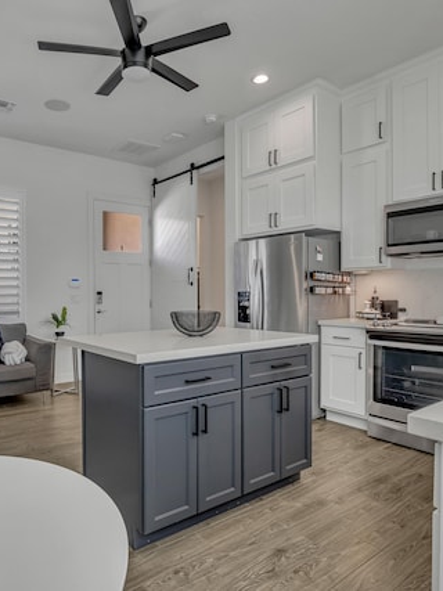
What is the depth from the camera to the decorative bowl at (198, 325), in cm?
246.3
